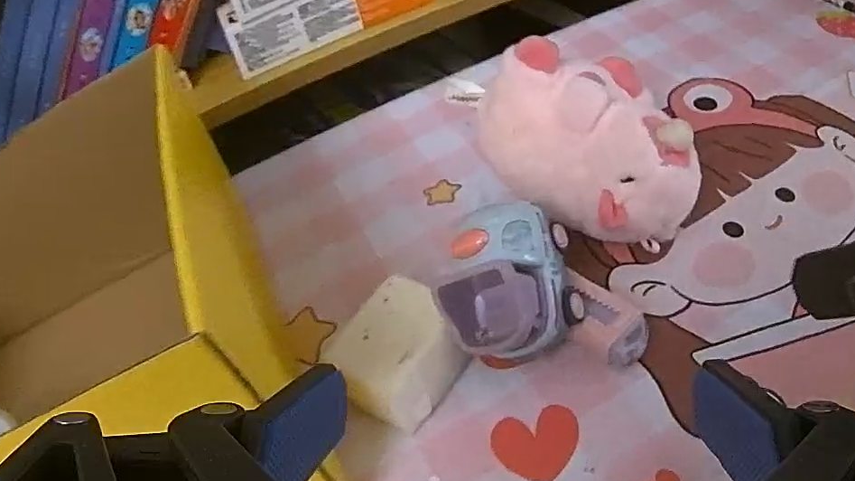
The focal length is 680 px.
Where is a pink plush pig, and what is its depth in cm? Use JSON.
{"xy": [578, 138], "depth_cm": 28.6}
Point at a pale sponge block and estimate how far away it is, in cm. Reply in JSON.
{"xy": [397, 359], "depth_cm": 25.0}
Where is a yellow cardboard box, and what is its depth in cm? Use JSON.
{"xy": [92, 269], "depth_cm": 33.8}
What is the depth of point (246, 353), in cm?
18.9
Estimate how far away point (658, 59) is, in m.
0.430
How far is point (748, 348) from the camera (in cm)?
26.3
